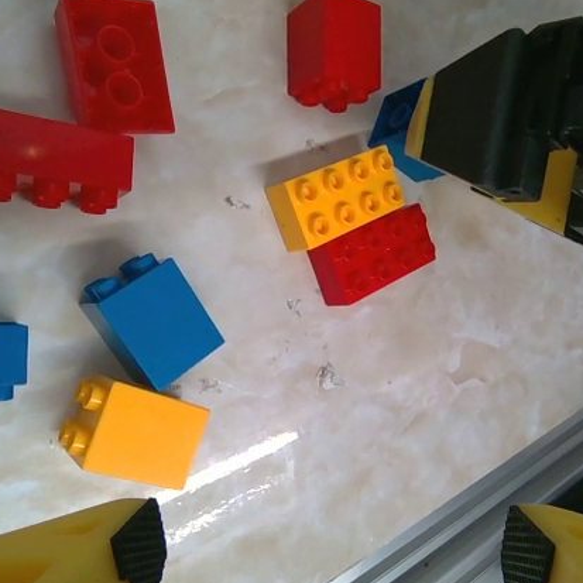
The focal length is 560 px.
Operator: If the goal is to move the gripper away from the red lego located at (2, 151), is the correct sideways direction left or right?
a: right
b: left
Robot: a
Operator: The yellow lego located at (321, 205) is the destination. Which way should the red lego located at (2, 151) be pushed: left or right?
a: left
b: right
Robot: b
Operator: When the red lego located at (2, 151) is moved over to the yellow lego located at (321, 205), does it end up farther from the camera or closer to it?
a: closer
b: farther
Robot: b
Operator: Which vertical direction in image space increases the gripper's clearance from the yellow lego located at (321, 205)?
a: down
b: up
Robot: a
